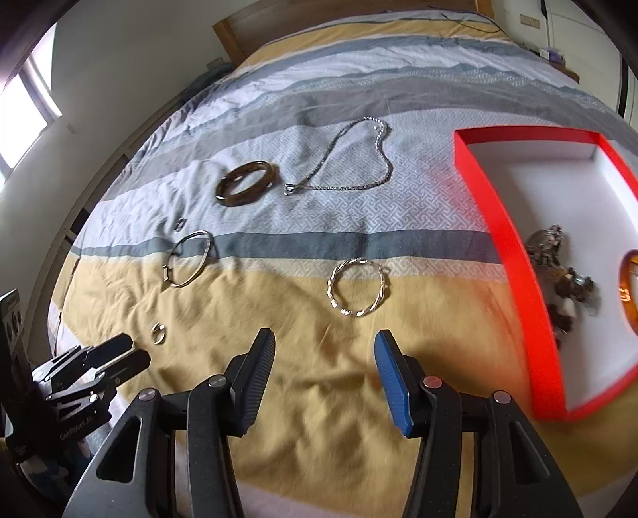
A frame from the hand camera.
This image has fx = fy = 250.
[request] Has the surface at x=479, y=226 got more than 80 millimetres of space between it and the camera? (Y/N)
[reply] Y
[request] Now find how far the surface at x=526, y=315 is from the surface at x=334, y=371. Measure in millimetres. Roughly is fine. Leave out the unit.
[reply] 115
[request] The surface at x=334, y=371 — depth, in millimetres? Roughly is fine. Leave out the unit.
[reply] 133
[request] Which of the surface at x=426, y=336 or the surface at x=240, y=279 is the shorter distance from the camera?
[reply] surface at x=426, y=336
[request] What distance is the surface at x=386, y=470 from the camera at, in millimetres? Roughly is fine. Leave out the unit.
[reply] 96
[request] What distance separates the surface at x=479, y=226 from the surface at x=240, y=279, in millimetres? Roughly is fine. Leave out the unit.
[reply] 184
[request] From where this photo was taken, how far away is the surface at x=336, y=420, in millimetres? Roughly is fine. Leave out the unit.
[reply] 117
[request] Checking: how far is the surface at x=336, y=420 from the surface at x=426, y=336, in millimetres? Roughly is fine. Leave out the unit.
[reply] 68
